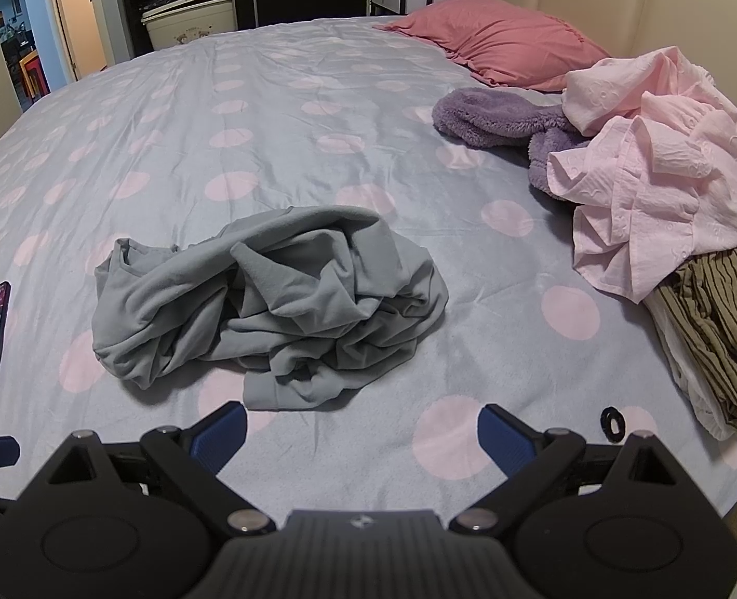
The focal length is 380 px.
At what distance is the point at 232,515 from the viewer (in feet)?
0.18

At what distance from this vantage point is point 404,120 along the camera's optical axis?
624mm

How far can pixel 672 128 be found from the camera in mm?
313

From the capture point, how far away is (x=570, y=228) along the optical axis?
0.45 metres

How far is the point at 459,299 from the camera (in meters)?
0.38

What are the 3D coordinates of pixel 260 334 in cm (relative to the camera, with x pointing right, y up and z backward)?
(-8.3, -2.7, -29.4)

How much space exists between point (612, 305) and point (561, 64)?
28.53 inches

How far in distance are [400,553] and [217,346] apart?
292 mm

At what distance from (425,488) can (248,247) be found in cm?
22.1

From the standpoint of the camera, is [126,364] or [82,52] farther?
[82,52]

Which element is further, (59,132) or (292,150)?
(59,132)

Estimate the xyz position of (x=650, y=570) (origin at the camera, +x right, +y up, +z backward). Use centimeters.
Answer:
(4.2, -3.9, -3.5)

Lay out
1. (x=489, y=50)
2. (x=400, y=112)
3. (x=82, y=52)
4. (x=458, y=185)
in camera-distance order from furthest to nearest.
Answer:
(x=82, y=52) > (x=489, y=50) > (x=400, y=112) > (x=458, y=185)

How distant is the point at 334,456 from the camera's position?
28.0 centimetres

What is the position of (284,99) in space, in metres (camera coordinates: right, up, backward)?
(-0.162, 0.393, -0.680)

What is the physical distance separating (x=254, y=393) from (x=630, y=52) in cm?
124.3

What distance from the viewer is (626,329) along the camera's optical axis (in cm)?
35.8

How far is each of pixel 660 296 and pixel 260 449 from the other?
398 millimetres

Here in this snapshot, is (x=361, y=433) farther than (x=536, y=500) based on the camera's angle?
Yes

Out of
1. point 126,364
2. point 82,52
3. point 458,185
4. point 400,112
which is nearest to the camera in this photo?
point 126,364

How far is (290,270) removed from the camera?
0.27 metres

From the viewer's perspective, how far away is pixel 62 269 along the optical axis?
1.280 feet

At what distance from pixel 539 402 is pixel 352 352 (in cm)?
17.0
